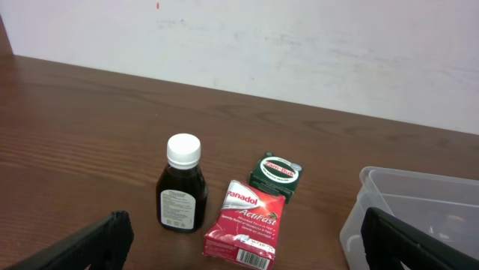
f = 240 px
Prompt: Straight-line distance, gripper fingertips to the box @ (275, 175)?
Response: 9.5 inches

Prompt: In the wrist camera image, what side-to-side and up-down translation aligns the tool tip with the red Panadol packet?
Response: 0.1 inches to the right, 4.7 inches down

Prompt: how far in front of the tool tip is the red Panadol packet, along the approach
Response: 3.9 inches

